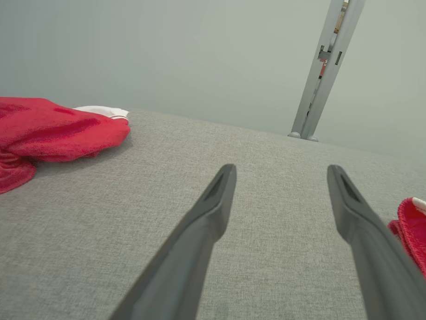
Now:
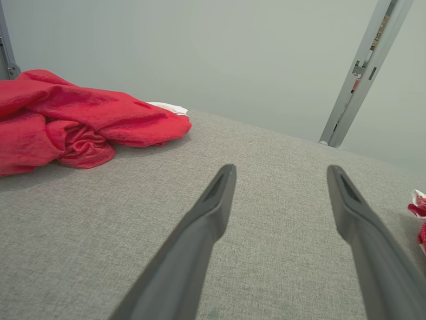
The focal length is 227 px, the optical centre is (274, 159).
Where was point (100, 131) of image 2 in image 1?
[8, 148]
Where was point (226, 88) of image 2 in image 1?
[185, 83]
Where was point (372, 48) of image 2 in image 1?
[336, 31]
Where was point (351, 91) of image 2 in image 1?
[319, 78]
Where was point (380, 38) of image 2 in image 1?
[344, 19]
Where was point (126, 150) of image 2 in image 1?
[51, 166]
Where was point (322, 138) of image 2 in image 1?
[293, 129]
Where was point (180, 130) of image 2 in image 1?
[115, 136]
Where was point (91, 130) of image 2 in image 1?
out of view
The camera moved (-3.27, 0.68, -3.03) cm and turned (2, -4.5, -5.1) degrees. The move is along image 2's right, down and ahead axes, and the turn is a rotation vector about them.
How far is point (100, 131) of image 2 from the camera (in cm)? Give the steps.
In image 1: (8, 148)
Lens distortion: too large to triangulate
Estimated depth ≈ 23.0 cm
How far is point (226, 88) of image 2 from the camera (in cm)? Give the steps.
In image 1: (185, 83)
Lens distortion: small
Without the rotation = (185, 83) rotated by (-2, 4.5, 5.1) degrees = (212, 87)
Shift in x = 212 - 226 = -14 px
Pixels from centre = 212 - 274 = -62 px
Depth = (focal length · move right - pixels from centre · move ahead) / shift = (227 · (-3.27) - (-62) · (-3.03)) / (-14) = (-742.29 - 187.86) / (-14) = -930.15 / (-14) = 66.4 cm
